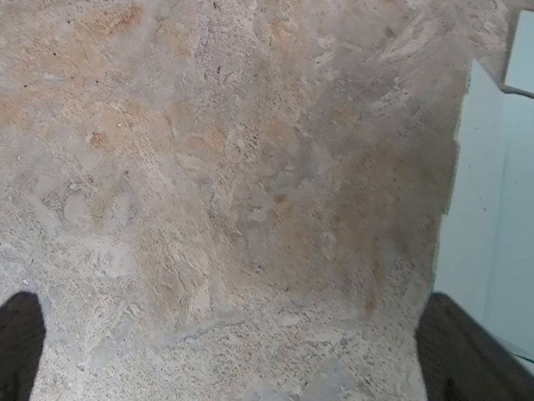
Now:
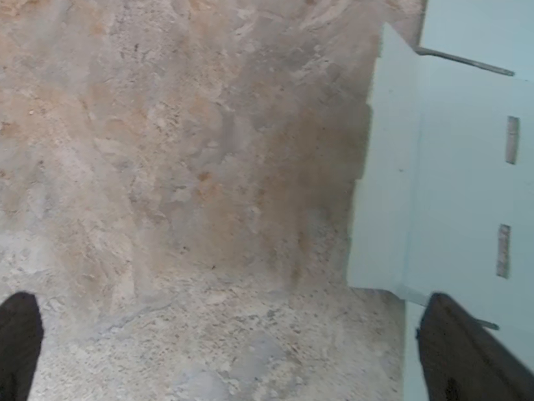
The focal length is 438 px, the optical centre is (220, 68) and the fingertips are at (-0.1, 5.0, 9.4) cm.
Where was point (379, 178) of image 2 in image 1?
[463, 215]
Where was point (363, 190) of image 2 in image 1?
[447, 227]
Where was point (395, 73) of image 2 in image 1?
[481, 111]
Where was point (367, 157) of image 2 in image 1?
[453, 193]
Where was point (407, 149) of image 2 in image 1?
[491, 188]
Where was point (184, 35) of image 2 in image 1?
[265, 60]
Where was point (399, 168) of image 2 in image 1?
[483, 207]
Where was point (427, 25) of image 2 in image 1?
[512, 62]
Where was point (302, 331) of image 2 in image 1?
[375, 364]
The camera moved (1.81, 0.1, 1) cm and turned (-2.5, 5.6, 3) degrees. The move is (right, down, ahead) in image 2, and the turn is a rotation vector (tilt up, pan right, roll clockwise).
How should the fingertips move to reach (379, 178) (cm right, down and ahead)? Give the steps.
Match in image 1: (463, 215)
Lens distortion: small
With the camera's turn undone = (463, 215) rotated by (2.5, -5.6, -3) degrees = (413, 177)
Shift in x = 413 - 379 = 34 px
Pixels from centre = 413 - 220 = 193 px
Depth = (focal length * move right - pixels from centre * move ahead) / shift = (438 * 1.81 - 193 * 1) / 34 = (792.78 - 193) / 34 = 599.78 / 34 = 17.6 cm
Right of the camera ≈ 6.4 cm
Down from the camera ≈ 4.1 cm
From the fingertips = (right, down, depth) - fingertips = (6.4, 4.1, 17.6) - (-0.1, 5.0, 9.4) = (6.5, -0.9, 8.2) cm
Between the fingers? no
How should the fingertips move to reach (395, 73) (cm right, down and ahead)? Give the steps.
Match in image 1: (481, 111)
Lens distortion: small
With the camera's turn undone = (481, 111) rotated by (2.5, -5.6, -3) degrees = (427, 78)
Shift in x = 427 - 395 = 32 px
Pixels from centre = 427 - 220 = 207 px
Depth = (focal length * move right - pixels from centre * move ahead) / shift = (438 * 1.81 - 207 * 1) / 32 = (792.78 - 207) / 32 = 585.78 / 32 = 18.3 cm
Right of the camera = (x - centre x) * depth / focal length = (395 - 220) * 18.3 / 438 = 7.3 cm
Down from the camera = (y - centre y) * depth / focal length = (73 - 68) * 18.3 / 438 = 0.2 cm
From the fingertips = (right, down, depth) - fingertips = (7.3, 0.2, 18.3) - (-0.1, 5.0, 9.4) = (7.4, -4.8, 8.9) cm
Between the fingers? no
